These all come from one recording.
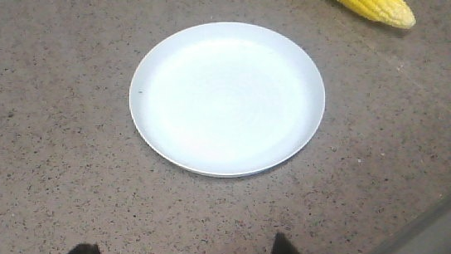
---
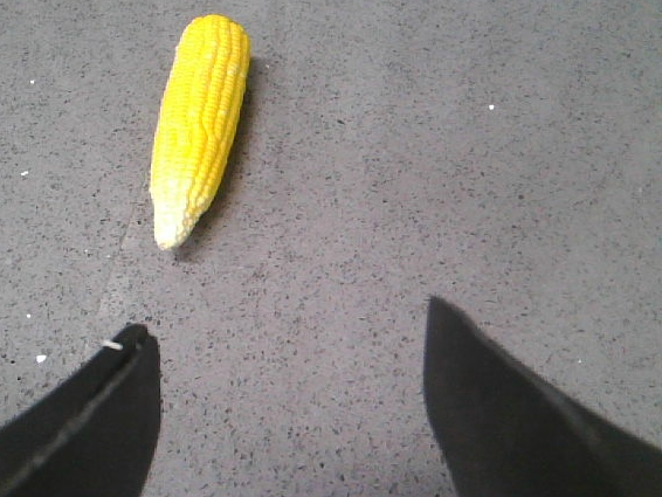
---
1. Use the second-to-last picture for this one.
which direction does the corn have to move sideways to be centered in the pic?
Left
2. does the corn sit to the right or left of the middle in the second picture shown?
Left
